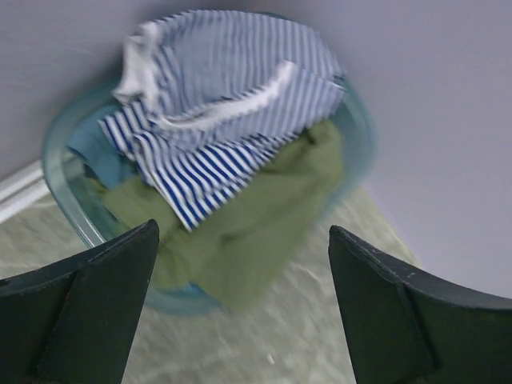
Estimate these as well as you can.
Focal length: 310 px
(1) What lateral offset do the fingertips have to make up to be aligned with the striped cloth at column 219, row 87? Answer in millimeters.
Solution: 35 mm left.
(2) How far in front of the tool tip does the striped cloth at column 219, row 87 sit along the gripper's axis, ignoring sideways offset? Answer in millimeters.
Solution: 221 mm.
